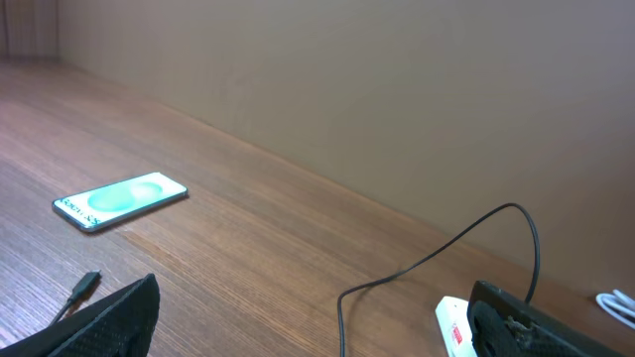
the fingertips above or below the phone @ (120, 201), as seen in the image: below
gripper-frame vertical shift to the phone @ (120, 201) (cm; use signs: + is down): 11.9
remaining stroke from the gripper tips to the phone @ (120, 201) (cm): 27.2
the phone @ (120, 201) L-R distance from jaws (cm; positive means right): -24.1
